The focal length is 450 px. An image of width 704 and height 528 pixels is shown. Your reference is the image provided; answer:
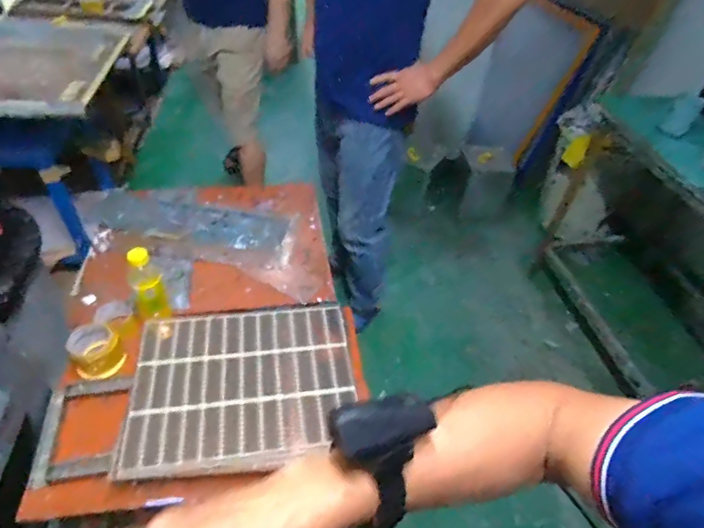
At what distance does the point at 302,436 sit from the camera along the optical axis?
0.88m

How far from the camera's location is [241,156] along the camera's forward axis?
200.7 centimetres

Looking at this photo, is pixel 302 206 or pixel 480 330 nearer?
pixel 302 206

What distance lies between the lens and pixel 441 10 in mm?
1094

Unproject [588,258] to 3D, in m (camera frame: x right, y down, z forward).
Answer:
(1.083, -0.025, 2.044)

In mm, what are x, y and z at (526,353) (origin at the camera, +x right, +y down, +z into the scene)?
(854, 436, 2187)

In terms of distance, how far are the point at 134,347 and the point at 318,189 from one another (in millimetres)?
1144

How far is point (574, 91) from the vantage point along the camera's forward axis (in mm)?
2196

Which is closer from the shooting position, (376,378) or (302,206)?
(302,206)

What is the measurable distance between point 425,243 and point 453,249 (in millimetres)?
127

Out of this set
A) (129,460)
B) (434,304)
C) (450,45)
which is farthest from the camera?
(434,304)

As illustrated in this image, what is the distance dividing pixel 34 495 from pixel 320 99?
1.23 m

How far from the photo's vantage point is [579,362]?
2.03m

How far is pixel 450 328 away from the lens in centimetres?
220.9

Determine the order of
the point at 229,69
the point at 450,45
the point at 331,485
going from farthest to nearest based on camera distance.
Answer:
1. the point at 229,69
2. the point at 450,45
3. the point at 331,485

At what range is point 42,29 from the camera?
77.10 inches

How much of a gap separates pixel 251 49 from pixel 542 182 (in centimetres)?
147.0

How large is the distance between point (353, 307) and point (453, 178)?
0.73 metres

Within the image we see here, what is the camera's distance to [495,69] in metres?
1.57

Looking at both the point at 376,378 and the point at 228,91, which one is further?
the point at 376,378

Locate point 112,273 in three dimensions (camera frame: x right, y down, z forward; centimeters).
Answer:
(-66.0, 2.7, 124.3)

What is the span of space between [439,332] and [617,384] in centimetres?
78.4

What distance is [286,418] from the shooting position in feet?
2.94
